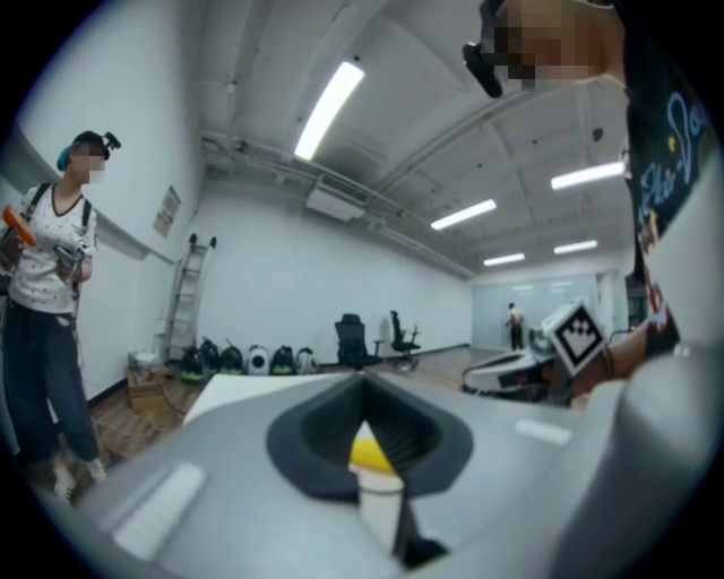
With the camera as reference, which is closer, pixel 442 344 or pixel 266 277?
pixel 266 277

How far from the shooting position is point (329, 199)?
263.4cm

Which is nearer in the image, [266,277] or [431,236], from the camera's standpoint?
[266,277]

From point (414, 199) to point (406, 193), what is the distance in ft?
0.881

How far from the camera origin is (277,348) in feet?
8.045

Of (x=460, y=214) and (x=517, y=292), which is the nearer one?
(x=460, y=214)

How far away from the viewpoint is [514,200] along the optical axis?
2.868 metres

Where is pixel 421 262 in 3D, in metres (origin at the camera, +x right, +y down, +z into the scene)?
(1.640, -0.749, 4.706)

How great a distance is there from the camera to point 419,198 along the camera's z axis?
3470 mm

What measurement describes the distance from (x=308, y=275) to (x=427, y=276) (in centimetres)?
338.9

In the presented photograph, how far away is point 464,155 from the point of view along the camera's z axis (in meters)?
2.200

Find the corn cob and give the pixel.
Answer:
(370, 451)

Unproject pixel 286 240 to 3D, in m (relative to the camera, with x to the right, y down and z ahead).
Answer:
(-1.332, -0.844, 2.742)

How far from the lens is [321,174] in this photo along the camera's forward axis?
7.487 ft

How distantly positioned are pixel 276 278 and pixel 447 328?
5.005m

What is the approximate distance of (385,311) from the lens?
3.754m

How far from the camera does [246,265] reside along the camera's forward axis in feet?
7.673

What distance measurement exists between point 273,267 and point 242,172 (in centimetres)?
181.4
